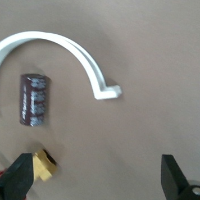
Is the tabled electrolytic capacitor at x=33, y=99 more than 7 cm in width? No
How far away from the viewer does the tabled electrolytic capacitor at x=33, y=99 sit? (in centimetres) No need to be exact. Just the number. 26
